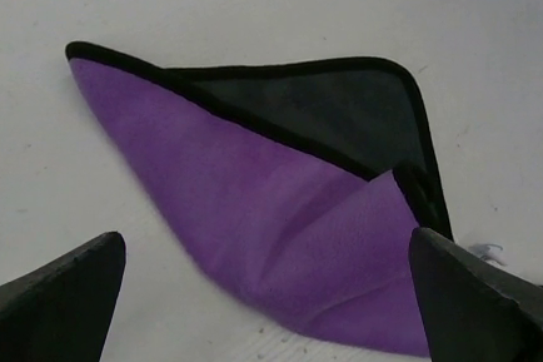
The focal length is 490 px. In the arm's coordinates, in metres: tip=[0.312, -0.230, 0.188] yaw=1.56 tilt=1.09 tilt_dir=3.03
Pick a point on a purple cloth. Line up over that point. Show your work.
Purple cloth: pixel (295, 236)
Going straight down, the gripper lands at: (226, 256)
Gap right in the image ≈ 0.043 m
Gap up in the image ≈ 0.013 m
Image right, in the arm's axes = (cos(yaw), sin(yaw)) = (cos(1.56), sin(1.56)) = (0.011, 1.000)
Image up, in the arm's axes = (-sin(yaw), cos(yaw)) = (-1.000, 0.011)
Move = gap right · image right + gap up · image up = 0.043 · (0.011, 1.000) + 0.013 · (-1.000, 0.011) = (-0.013, 0.043) m
Goal = tip + move = (0.312, -0.230) + (-0.013, 0.043) = (0.299, -0.187) m
Length of the move = √((-0.013)² + 0.043²) = 0.045 m
Lined up before the move (within 0.02 m)? 0.045 ≥ 0.02, so no
